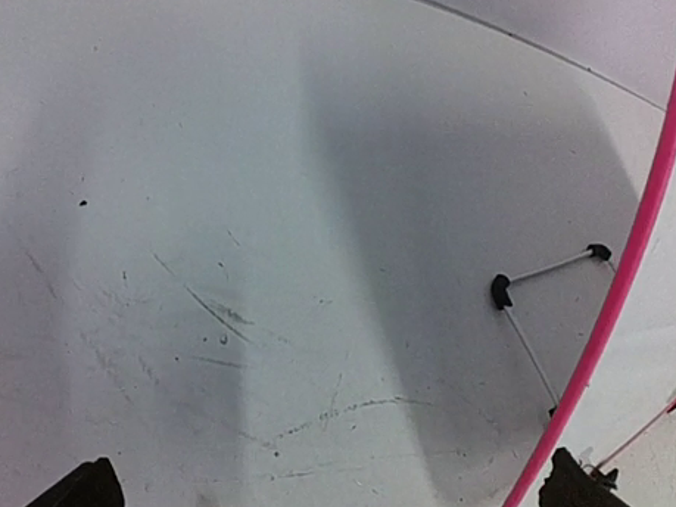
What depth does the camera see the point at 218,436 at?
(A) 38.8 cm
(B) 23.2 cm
(B)
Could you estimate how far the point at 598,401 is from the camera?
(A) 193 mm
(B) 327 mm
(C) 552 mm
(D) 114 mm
(A)
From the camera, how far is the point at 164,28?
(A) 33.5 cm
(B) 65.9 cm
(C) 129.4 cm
(A)
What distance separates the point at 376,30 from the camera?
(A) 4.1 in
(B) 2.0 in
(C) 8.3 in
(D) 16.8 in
(D)
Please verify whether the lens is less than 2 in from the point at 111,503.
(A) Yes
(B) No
(B)
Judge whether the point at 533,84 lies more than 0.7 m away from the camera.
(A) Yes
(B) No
(B)
